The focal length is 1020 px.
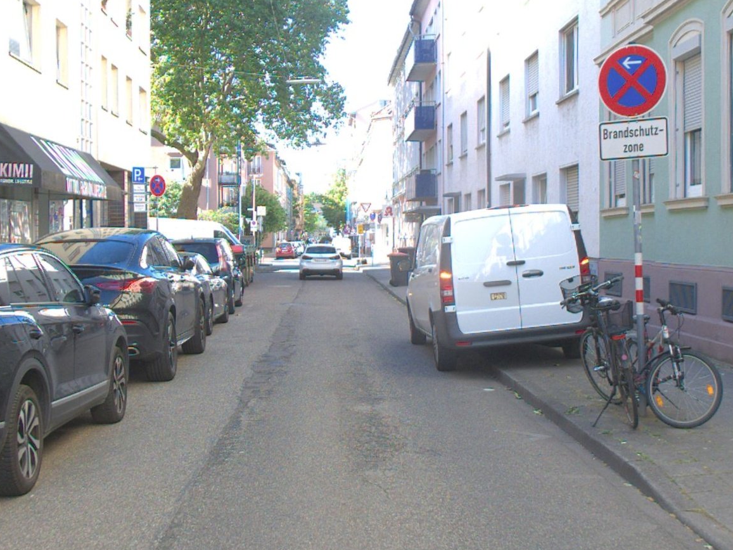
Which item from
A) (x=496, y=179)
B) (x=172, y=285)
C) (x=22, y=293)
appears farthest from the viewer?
(x=496, y=179)

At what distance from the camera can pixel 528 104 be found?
2514 centimetres

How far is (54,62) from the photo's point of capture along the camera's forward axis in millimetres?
24408

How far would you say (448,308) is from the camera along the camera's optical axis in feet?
38.9

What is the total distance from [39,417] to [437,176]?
38.2 metres

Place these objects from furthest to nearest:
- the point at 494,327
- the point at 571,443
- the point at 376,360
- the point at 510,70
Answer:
1. the point at 510,70
2. the point at 376,360
3. the point at 494,327
4. the point at 571,443

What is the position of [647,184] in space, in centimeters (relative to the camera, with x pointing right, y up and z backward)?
(437, 135, -1603)

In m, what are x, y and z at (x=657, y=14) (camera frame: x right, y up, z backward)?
(4.04, 3.45, -14.24)

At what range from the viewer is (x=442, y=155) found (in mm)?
41592

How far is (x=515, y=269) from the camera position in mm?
12045

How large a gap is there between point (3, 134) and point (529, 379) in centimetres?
1246

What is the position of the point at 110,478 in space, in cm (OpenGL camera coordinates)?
(-170, -129, -678)

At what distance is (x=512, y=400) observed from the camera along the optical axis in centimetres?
1030

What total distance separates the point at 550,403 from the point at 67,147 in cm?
1728

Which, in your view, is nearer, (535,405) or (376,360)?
(535,405)

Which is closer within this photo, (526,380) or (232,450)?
(232,450)

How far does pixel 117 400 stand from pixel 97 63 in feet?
73.3

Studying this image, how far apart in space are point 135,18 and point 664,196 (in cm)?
2501

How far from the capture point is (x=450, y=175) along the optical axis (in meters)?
40.1

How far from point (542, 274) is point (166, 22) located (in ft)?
144

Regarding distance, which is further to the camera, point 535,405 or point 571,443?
point 535,405

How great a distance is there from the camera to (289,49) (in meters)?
55.7

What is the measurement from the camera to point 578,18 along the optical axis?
20143 mm
